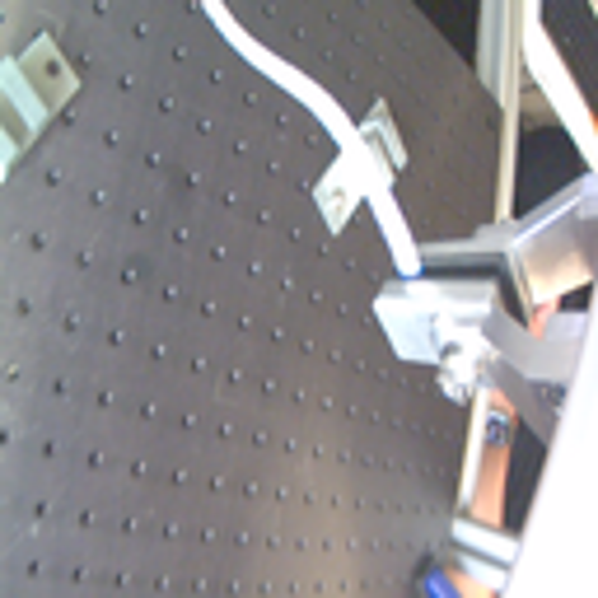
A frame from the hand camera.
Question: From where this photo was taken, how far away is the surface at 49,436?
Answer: The photo places the surface at 49,436 at a depth of 8.9 inches.

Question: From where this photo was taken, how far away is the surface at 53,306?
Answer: The photo places the surface at 53,306 at a depth of 8.9 inches.

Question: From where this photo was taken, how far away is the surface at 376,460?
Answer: The photo places the surface at 376,460 at a depth of 14.4 inches.

